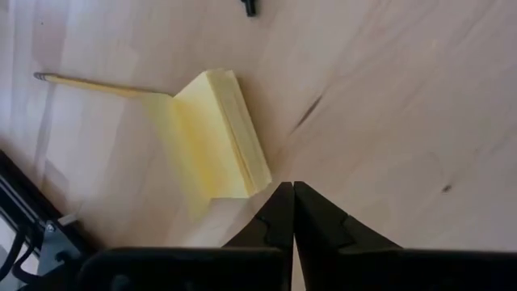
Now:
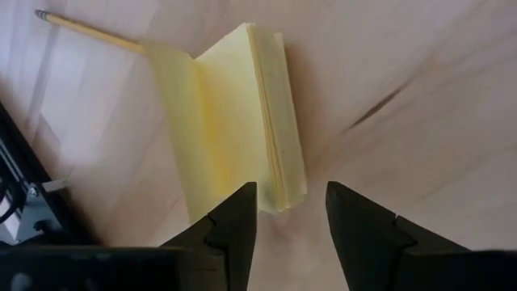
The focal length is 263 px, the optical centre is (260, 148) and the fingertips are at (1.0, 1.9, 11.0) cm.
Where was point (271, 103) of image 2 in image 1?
[232, 122]
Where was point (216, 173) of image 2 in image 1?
[203, 181]
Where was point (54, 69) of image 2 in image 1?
[54, 120]
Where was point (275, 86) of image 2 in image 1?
[233, 109]
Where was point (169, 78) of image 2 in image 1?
[158, 116]
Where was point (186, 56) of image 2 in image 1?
[167, 97]
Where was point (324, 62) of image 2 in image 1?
[268, 85]
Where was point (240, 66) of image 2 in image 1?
[207, 99]
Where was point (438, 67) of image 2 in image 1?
[342, 77]
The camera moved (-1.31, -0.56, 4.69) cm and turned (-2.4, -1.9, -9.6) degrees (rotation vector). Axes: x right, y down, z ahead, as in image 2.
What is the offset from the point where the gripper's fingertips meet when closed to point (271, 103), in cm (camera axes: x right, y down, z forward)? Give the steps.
Same point in image 1: (232, 122)
Lens distortion: small
Corrected for the turn = (232, 122) rotated by (2.4, 1.9, 9.6) degrees = (246, 107)
Disparity in x = 246 - 271 = -25 px
Pixels from centre = 246 - 260 = -14 px
Depth = (focal length * move right - pixels from centre * move ahead) / disparity = (263 * (-1.31) - (-14) * 4.69) / (-25) = (-344.53 - (-65.66)) / (-25) = -278.87 / (-25) = 11.2 cm
Right of the camera = (x - centre x) * depth / focal length = (271 - 260) * 11.2 / 263 = 0.5 cm
Down from the camera = (y - centre y) * depth / focal length = (103 - 148) * 11.2 / 263 = -1.9 cm
Offset = (right, down, depth) - fingertips = (0.5, -1.9, 11.2) - (1.0, 1.9, 11.0) = (-0.5, -3.8, 0.2) cm
Between the fingers? no
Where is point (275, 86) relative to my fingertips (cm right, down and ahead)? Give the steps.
Same point in image 1: (233, 109)
Lens distortion: small
Corrected for the turn = (233, 109) rotated by (2.4, 1.9, 9.6) degrees = (249, 95)
Disparity in x = 249 - 275 = -26 px
Pixels from centre = 249 - 260 = -11 px
Depth = (focal length * move right - pixels from centre * move ahead) / disparity = (263 * (-1.31) - (-11) * 4.69) / (-26) = (-344.53 - (-51.59)) / (-26) = -292.94 / (-26) = 11.3 cm
Right of the camera = (x - centre x) * depth / focal length = (275 - 260) * 11.3 / 263 = 0.6 cm
Down from the camera = (y - centre y) * depth / focal length = (86 - 148) * 11.3 / 263 = -2.7 cm
Offset = (right, down, depth) - fingertips = (0.6, -2.7, 11.3) - (1.0, 1.9, 11.0) = (-0.4, -4.6, 0.3) cm
Between the fingers? no
